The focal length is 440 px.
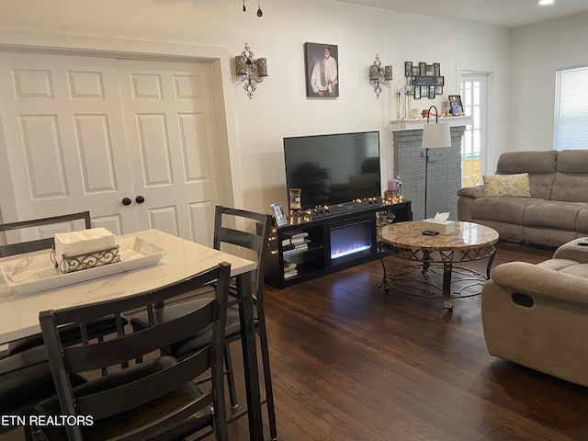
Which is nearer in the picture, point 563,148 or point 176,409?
point 176,409

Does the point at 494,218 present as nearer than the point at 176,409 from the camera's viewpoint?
No

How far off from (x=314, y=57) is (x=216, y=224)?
2.84 metres

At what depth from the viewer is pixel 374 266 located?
4.43 m

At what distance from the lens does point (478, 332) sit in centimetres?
284

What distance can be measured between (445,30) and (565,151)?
214 cm

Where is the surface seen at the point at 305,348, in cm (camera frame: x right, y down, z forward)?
(7, 81, 276)

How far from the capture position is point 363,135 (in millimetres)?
4562

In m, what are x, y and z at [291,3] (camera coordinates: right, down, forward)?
(-0.02, -2.08, 4.16)

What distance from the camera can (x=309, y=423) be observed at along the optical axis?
6.66 feet

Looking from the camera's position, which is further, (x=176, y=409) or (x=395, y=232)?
(x=395, y=232)

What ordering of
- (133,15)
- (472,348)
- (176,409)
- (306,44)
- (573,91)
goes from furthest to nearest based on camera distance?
(573,91) → (306,44) → (133,15) → (472,348) → (176,409)

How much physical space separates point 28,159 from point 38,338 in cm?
180

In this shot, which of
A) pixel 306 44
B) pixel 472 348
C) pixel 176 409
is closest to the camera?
pixel 176 409

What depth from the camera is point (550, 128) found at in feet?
21.1

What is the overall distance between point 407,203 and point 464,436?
3.14 m

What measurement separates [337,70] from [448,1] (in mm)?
1546

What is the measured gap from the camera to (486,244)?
122 inches

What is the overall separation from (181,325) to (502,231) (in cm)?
453

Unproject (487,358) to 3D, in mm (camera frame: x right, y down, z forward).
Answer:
(1113, 796, 2508)

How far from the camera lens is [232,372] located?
7.58ft

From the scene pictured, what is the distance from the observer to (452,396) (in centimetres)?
216

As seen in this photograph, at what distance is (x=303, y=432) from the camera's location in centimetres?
197
